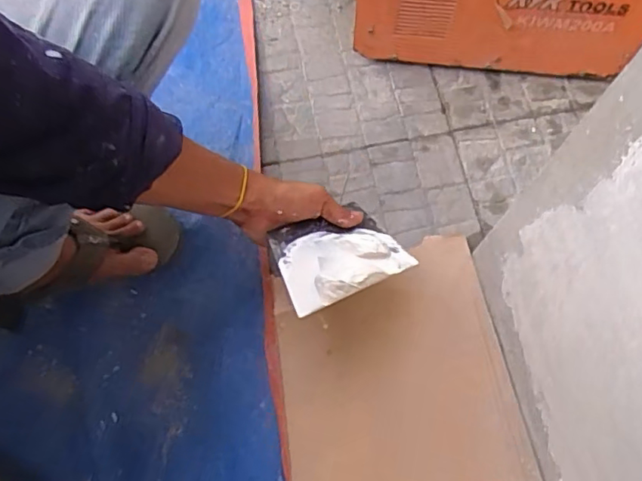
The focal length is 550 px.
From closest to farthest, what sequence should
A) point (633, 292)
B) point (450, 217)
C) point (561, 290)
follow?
point (633, 292) < point (561, 290) < point (450, 217)

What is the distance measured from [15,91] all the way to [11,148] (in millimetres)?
45

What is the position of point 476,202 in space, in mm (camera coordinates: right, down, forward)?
(204, -50, 722)

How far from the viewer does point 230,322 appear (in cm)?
65.0

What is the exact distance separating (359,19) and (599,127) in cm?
41.2

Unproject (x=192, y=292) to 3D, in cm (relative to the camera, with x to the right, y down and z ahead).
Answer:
(-15.2, 6.2, 66.3)

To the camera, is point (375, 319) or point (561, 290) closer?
point (561, 290)

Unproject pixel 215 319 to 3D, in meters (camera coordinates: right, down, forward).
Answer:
(-0.124, 0.093, 0.653)

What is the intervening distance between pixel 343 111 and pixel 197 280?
304mm

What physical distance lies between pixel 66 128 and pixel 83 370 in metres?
0.38

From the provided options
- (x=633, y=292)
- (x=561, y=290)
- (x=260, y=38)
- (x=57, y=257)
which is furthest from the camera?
(x=260, y=38)

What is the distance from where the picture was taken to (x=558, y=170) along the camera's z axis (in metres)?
0.44

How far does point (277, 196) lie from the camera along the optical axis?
53.9cm

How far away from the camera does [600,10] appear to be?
647mm

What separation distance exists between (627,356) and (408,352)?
272mm

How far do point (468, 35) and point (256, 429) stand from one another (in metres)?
0.54

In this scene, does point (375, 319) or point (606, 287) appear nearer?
point (606, 287)

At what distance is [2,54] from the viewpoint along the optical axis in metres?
0.31

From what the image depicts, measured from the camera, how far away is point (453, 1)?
0.66 m

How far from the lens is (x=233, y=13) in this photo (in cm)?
80.2

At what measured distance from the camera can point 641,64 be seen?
1.065 feet

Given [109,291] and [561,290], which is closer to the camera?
[561,290]

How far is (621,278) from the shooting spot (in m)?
0.39
